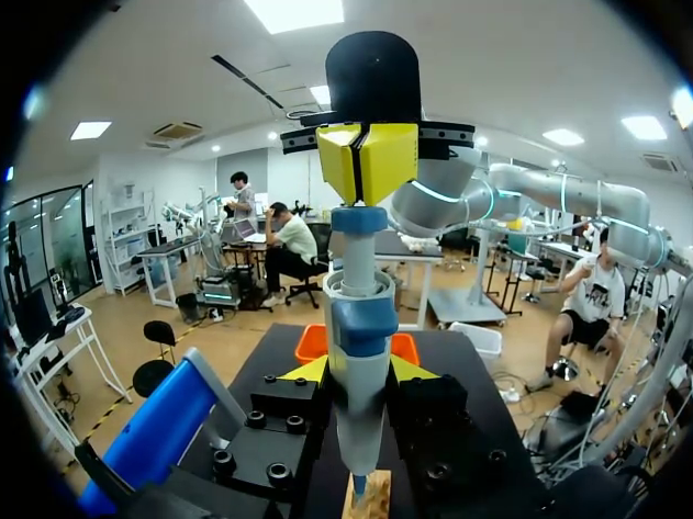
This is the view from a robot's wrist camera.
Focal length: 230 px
**Say how far the surface at (239, 101) is from the surface at (215, 235).**
roughly 185 centimetres

**What is the depth value of the surface at (241, 212)?**
About 283 centimetres.

**quick check: the surface at (551, 277) or the surface at (478, 322) closer to cam?**
The nearer one is the surface at (478, 322).

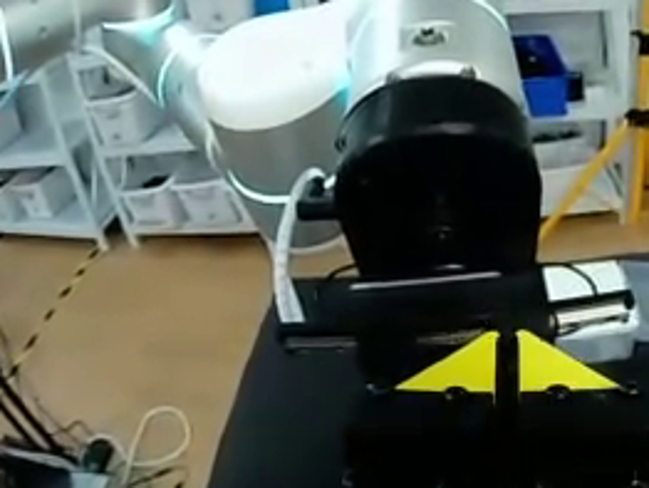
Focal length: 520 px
**Say how far the surface at (209, 375) is from the surface at (75, 137).**
roughly 153 centimetres

**What is the depth value of the surface at (189, 345)?**
About 197 centimetres.

**quick check: the surface at (90, 387) or the surface at (271, 50) closer to cam?**
The nearer one is the surface at (271, 50).

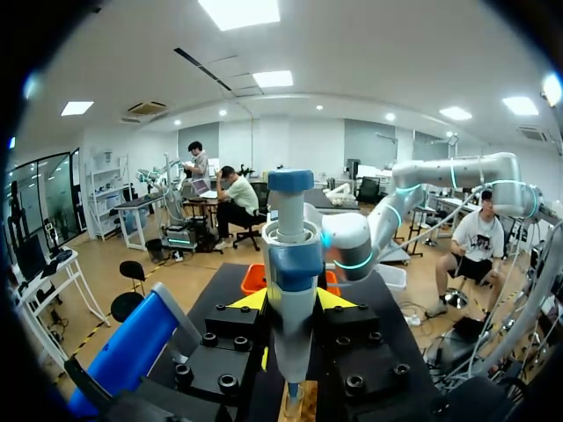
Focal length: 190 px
**Say how far the surface at (296, 128) is from the surface at (407, 282).**
roughly 463 centimetres

**What is the depth value of the surface at (407, 282)?**
About 173 centimetres.

**quick check: the surface at (405, 155) or the surface at (316, 198) closer to cam?**
The nearer one is the surface at (316, 198).

